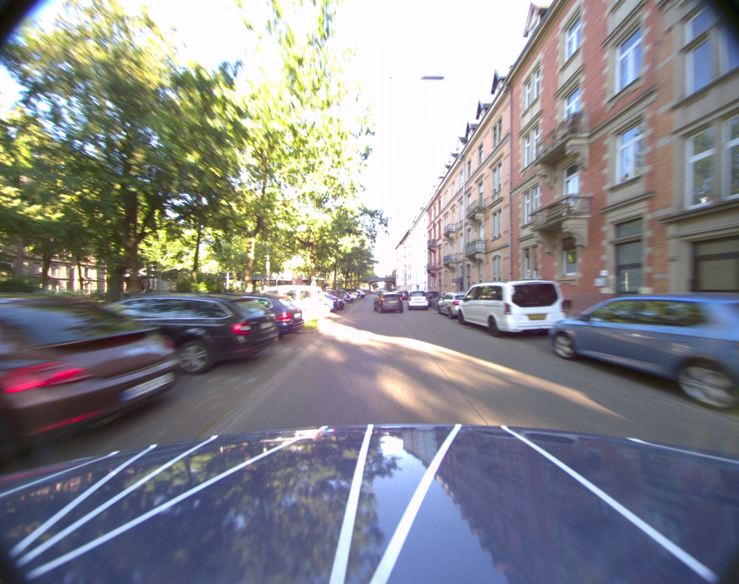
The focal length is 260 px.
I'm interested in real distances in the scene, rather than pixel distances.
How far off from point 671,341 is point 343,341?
24.3ft

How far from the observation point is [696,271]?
804 centimetres

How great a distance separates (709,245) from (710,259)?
42 cm

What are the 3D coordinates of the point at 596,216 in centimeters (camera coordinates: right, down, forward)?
(988, -345, 1138)

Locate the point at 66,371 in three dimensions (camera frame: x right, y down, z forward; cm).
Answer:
(-288, 72, 246)

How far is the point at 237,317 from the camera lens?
197 inches

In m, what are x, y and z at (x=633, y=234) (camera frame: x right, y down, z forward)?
(10.20, -2.33, 10.10)

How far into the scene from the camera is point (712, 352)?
3.25 meters

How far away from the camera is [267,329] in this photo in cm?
554

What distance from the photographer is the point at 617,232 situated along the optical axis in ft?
35.0

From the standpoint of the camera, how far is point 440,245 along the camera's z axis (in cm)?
3838

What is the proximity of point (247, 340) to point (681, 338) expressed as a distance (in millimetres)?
6762

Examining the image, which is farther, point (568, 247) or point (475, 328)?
point (568, 247)

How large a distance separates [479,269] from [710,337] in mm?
22230

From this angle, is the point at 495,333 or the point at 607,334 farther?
the point at 495,333

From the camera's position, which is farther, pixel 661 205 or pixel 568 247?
pixel 568 247

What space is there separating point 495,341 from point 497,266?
14.0 metres

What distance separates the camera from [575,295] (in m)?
12.6

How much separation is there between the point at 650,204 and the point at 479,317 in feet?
23.1

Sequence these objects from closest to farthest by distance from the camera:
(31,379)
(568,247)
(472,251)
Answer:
(31,379)
(568,247)
(472,251)

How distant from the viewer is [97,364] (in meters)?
2.67

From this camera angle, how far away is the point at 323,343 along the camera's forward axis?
8.67 metres

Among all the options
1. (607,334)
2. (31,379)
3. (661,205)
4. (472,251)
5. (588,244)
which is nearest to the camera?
(31,379)
